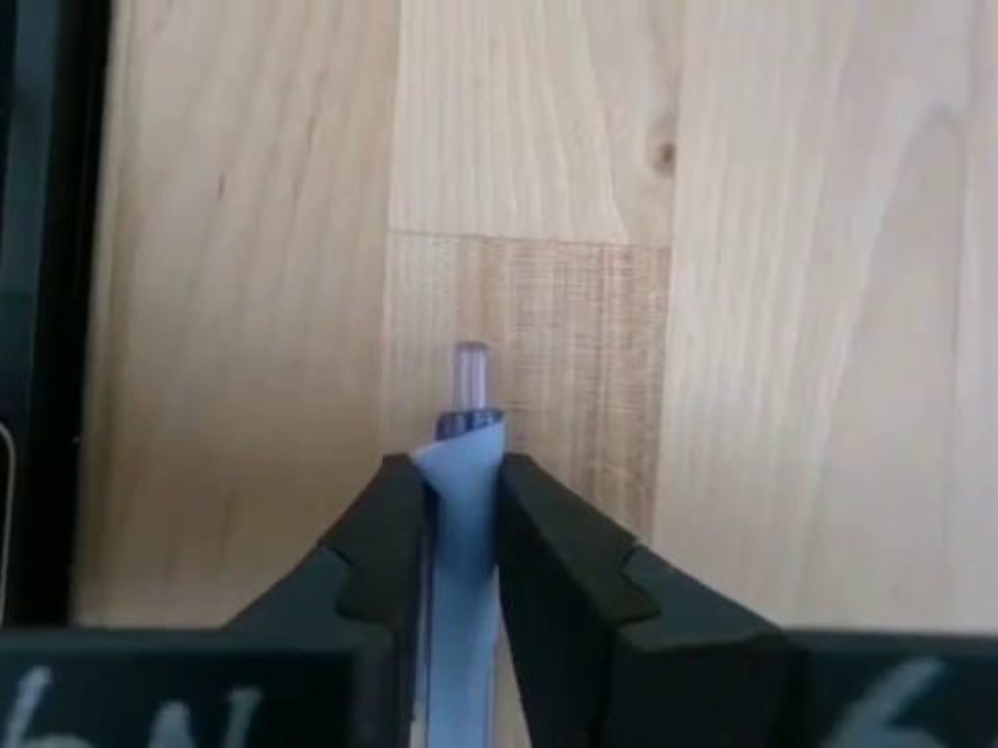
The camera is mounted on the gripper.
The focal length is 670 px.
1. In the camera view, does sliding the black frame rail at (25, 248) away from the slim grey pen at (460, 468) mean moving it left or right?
Left
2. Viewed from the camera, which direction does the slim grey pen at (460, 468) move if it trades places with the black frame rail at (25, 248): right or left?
Left
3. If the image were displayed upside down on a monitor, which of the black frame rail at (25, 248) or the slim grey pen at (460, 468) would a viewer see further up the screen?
The slim grey pen
